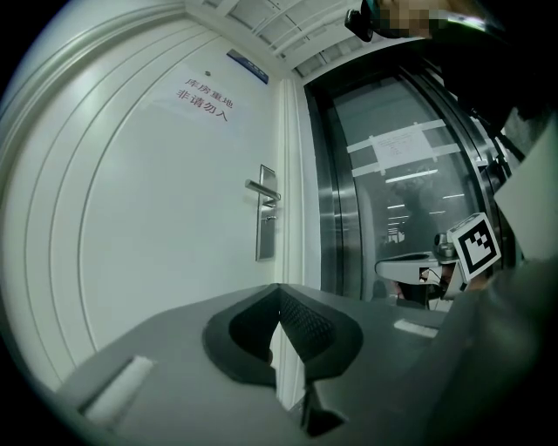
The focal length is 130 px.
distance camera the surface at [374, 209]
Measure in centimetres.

The surface at [374, 209] sits about 58.3 cm away.

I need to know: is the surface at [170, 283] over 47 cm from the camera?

no

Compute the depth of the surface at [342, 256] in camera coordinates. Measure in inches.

The camera is 25.9 in from the surface at [342, 256].

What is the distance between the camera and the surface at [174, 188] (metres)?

The camera is 0.238 m from the surface at [174, 188].

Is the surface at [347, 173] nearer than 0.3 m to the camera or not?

no

